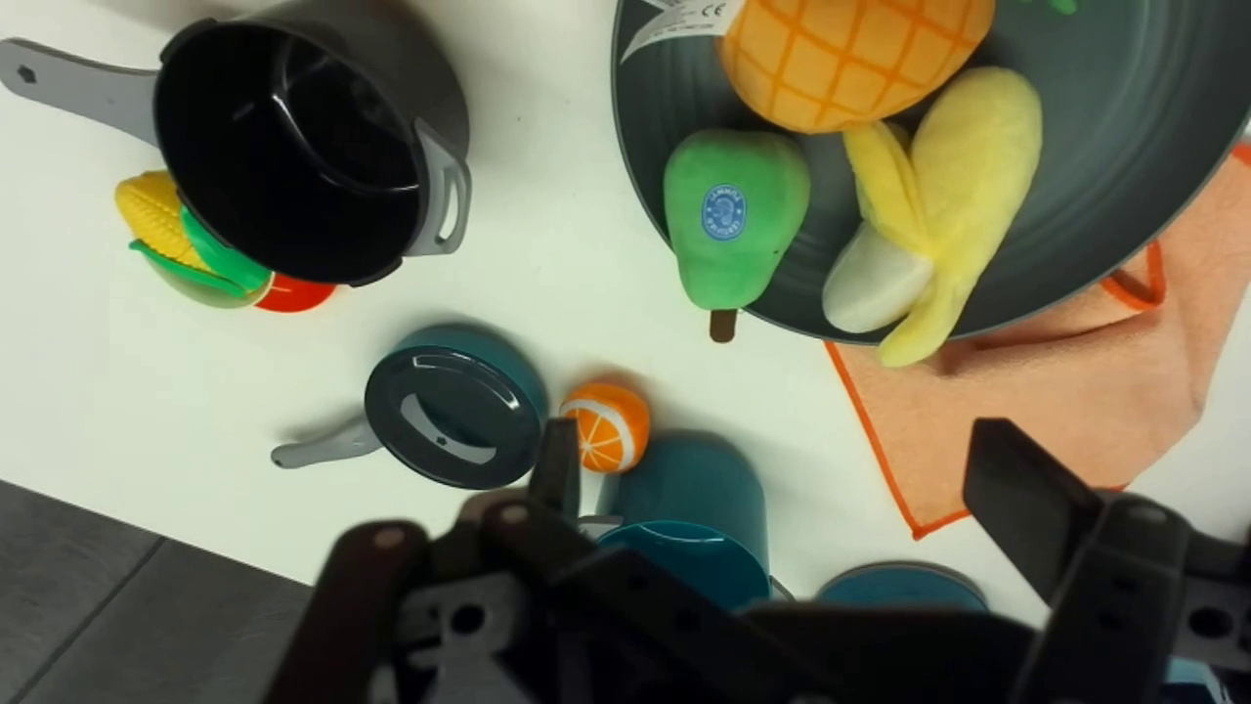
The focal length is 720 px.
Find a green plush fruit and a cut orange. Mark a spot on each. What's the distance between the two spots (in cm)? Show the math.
Green plush fruit: pixel (736, 172), depth ~ 29.7 cm
Cut orange: pixel (606, 407), depth ~ 41.3 cm
Offset across the image ~ 12.0 cm
Depth offset = 41.3 - 29.7 = 11.6 cm
Straight-line distance = sqrt(offset across the image**2 + depth offset**2) = sqrt(12.0**2 + 11.6**2) = 16.7 cm
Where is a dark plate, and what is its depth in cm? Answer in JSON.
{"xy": [1131, 65], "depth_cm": 29.9}
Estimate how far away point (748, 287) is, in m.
0.321
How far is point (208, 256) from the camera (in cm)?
36.9
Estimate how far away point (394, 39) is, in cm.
31.0
